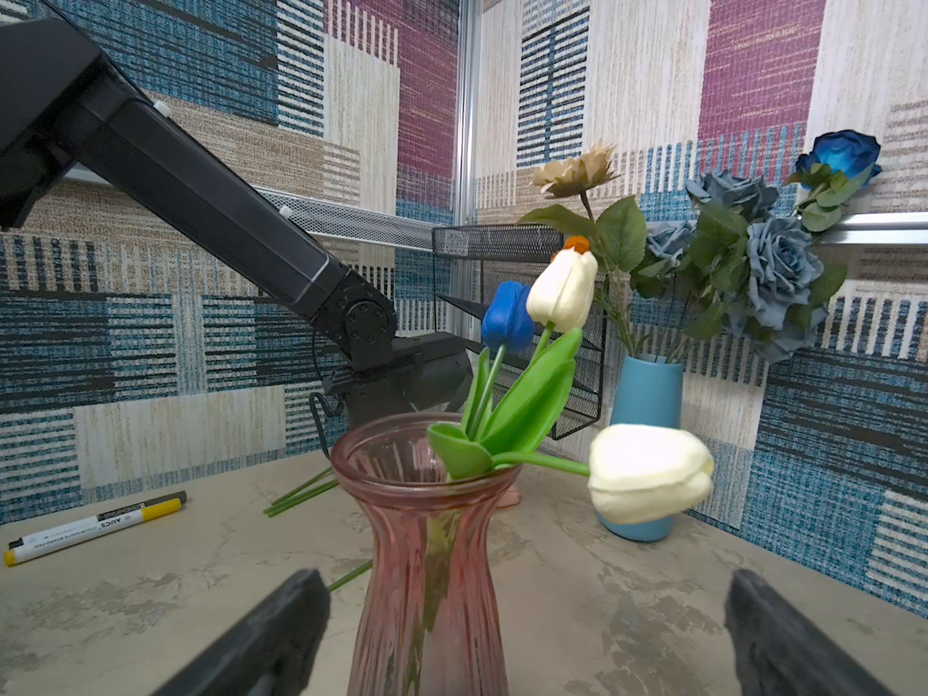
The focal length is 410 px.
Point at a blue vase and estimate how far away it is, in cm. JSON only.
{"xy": [647, 402], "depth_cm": 50.1}
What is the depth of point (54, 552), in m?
0.436
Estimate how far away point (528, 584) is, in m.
0.441
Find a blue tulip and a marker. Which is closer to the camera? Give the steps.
Blue tulip: pixel (508, 328), depth ≈ 26.2 cm
Marker: pixel (67, 534), depth ≈ 44.6 cm
Depths: 26.2 < 44.6
Closer: blue tulip
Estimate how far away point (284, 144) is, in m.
0.678
